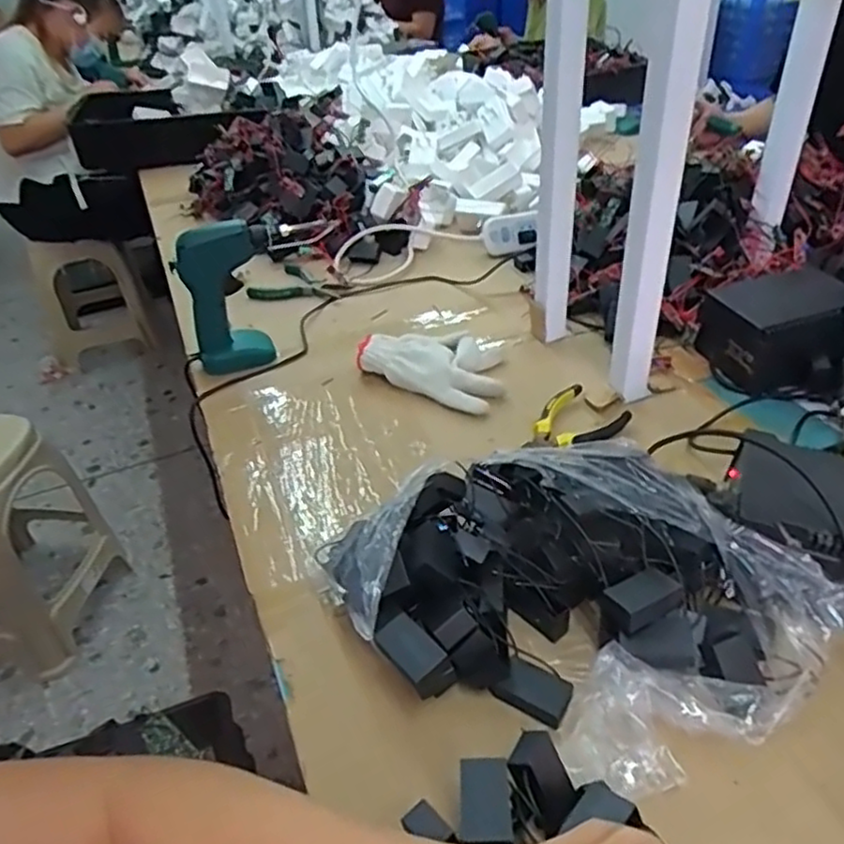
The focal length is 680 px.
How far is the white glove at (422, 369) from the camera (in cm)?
81.8
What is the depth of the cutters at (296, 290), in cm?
101.9
